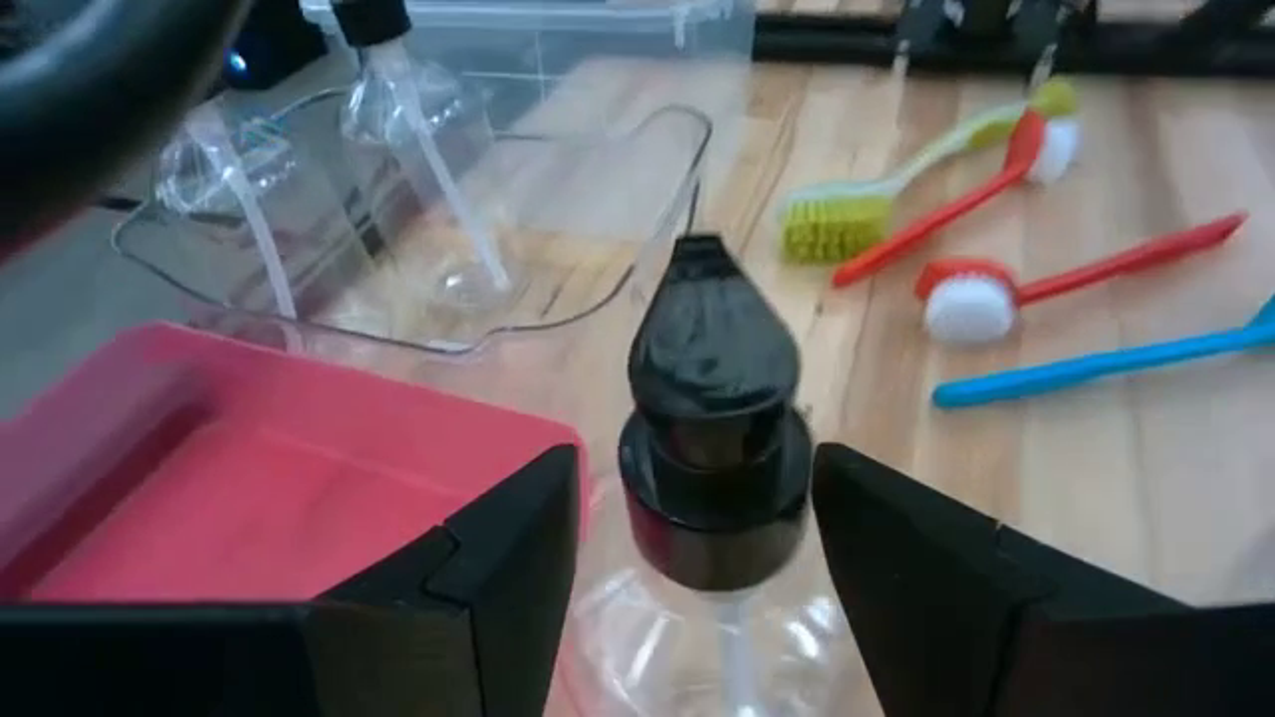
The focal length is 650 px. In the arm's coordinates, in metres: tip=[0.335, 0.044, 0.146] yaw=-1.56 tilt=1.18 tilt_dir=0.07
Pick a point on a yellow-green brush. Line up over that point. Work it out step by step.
Yellow-green brush: at (833, 220)
Where the gripper would land: (701, 477)
Error right in the picture ≈ 0.083 m
Error up in the picture ≈ 0.259 m
Picture right, in the arm's axes = (cos(yaw), sin(yaw)) = (cos(-1.56), sin(-1.56)) = (0.011, -1.000)
Picture up, in the arm's axes = (-sin(yaw), cos(yaw)) = (1.000, 0.011)
Move = error right * picture right + error up * picture up = 0.083 * (0.011, -1.000) + 0.259 * (1.000, 0.011) = (0.260, -0.080) m
Target = tip + move = (0.335, 0.044) + (0.260, -0.080) = (0.595, -0.036) m
Distance to move = sqrt(0.260^2 + (-0.080)^2) = 0.272 m
Lined up to begin with (within 0.02 m)? 0.272 >= 0.02, so no
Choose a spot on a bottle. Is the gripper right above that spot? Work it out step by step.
Bottle: at (706, 626)
Where the gripper would land: (701, 477)
Error right in the picture ≈ -0.010 m
Error up in the picture ≈ 0.044 m (measured in the arm's xy plane; from this camera angle, the point appears below the landing spot)
Picture right, in the arm's axes = (cos(yaw), sin(yaw)) = (cos(-1.56), sin(-1.56)) = (0.011, -1.000)
Picture up, in the arm's axes = (-sin(yaw), cos(yaw)) = (1.000, 0.011)
Move = error right * picture right + error up * picture up = -0.010 * (0.011, -1.000) + 0.044 * (1.000, 0.011) = (0.044, 0.010) m
Target = tip + move = (0.335, 0.044) + (0.044, 0.010) = (0.379, 0.054) m
Distance to move = sqrt(0.044^2 + 0.010^2) = 0.045 m
Lined up (within 0.02 m)? 0.045 >= 0.02, so no
